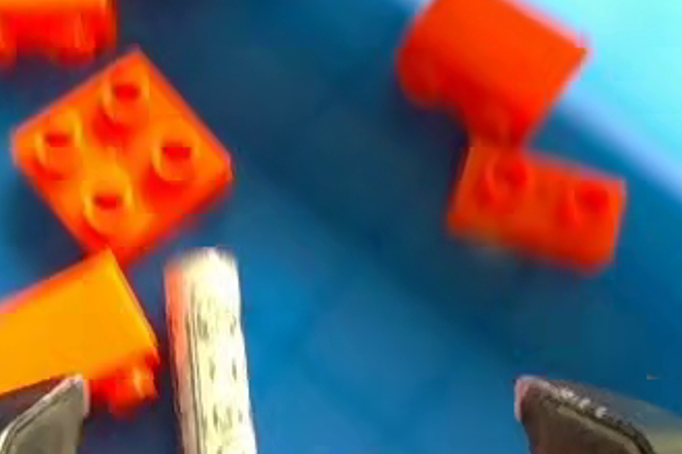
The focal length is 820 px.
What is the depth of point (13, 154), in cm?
16.8
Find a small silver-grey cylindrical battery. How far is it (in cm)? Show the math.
Pixel: (210, 365)
Endpoints: (175, 394), (247, 386)
Apparent span = sqrt((247 - 175)**2 + (394 - 386)**2) = 72 px
Physical span ~ 1.3 cm
Distance = focal length * physical span / apparent span = 820 * 1.3 / 72 = 14.8 cm
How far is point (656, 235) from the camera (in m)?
0.161
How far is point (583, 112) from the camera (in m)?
0.165
